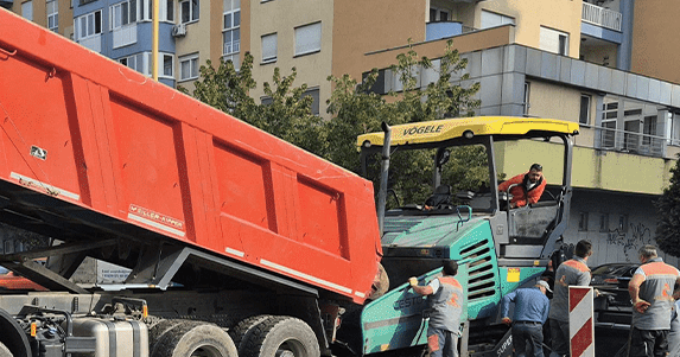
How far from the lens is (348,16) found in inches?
1220

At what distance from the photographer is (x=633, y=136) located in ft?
104

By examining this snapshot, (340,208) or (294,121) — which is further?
(294,121)

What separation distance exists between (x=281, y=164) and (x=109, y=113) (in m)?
1.83

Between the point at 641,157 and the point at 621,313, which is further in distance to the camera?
the point at 641,157

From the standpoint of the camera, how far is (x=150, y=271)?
7906 millimetres

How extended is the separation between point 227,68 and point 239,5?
14460mm

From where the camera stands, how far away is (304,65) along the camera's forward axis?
3255cm

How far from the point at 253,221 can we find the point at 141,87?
64.1 inches

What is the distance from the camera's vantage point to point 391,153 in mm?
11088

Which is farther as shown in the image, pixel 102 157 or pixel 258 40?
pixel 258 40

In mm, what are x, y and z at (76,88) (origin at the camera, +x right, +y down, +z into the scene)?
(-2065, -708, 7038)

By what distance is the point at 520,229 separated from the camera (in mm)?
10816

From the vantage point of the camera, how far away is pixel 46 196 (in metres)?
6.90

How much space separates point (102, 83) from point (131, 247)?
1622mm

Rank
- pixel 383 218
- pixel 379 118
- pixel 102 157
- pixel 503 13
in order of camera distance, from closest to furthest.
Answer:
pixel 102 157
pixel 383 218
pixel 379 118
pixel 503 13

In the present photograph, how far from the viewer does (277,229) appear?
27.8ft

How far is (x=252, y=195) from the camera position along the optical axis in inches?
327

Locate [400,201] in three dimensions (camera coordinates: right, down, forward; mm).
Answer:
(761, 288, 11839)

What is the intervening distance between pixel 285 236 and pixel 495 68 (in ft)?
62.3

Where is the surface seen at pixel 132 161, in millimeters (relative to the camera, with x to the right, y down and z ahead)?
(-1710, -137, 7426)

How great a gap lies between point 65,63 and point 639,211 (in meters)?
29.8

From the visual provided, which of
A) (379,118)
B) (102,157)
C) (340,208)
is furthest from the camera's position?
(379,118)
